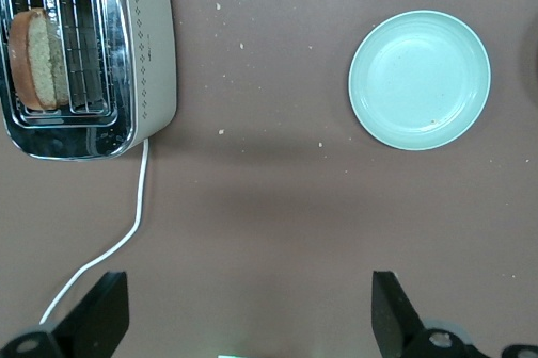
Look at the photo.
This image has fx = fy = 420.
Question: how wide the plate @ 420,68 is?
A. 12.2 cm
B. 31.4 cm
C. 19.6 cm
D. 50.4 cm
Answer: C. 19.6 cm

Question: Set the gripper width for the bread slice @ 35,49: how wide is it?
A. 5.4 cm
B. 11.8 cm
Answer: A. 5.4 cm

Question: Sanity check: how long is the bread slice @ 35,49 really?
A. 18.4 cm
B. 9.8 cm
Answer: B. 9.8 cm

